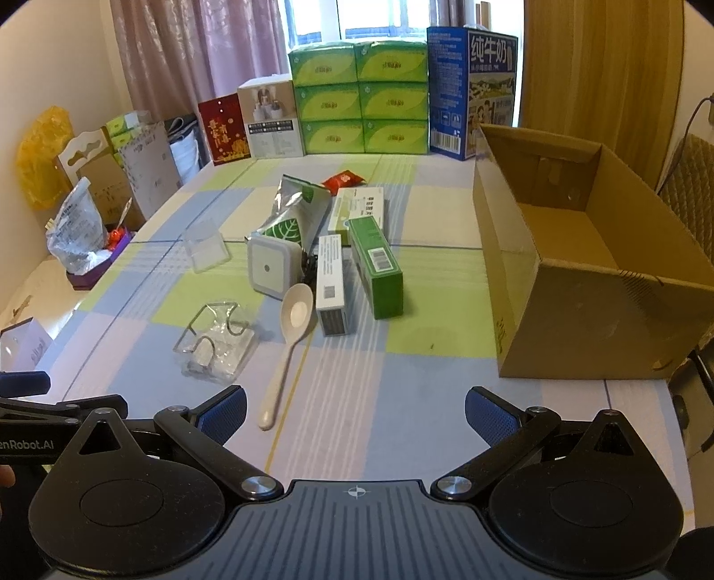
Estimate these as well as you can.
Pixel <240, 211> appears at a camera distance of 54 centimeters.
For pixel <578, 185> versus pixel <593, 93>, closer to the camera is pixel <578, 185>.
Along the depth axis, pixel <337, 111> lies beyond pixel <214, 553> by 56 centimeters.
Between pixel <154, 258> and pixel <254, 267>, the one more in the foreground is pixel <254, 267>.
